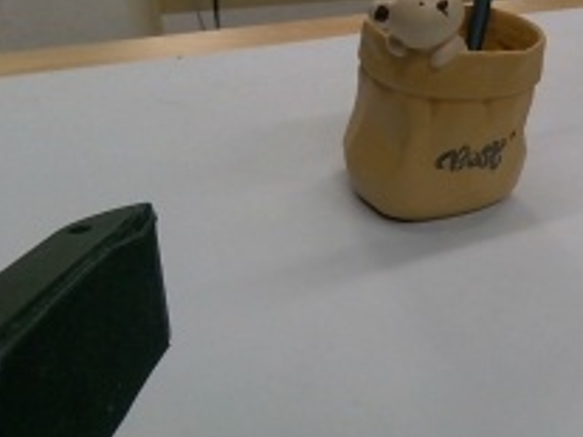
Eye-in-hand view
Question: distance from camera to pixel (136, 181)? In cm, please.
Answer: 30 cm, roughly.

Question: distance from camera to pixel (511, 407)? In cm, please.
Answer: 19 cm, roughly.

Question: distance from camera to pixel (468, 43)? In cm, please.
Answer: 27 cm, roughly.

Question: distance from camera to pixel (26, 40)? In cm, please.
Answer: 241 cm, roughly.

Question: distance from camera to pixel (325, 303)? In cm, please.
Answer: 23 cm, roughly.

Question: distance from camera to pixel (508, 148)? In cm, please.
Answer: 25 cm, roughly.

